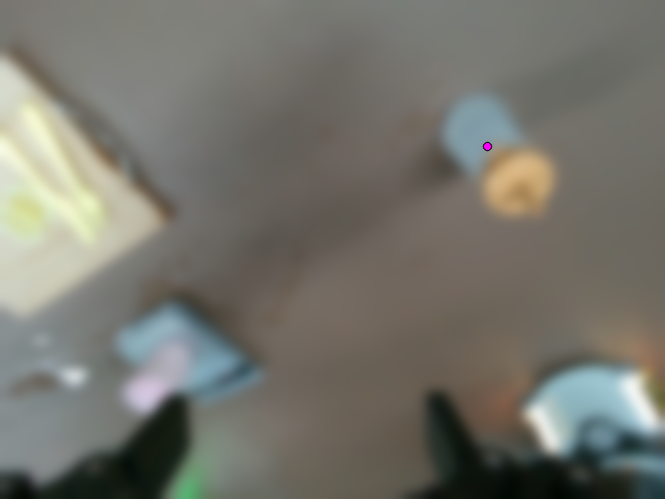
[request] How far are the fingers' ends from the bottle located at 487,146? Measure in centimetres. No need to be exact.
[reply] 28
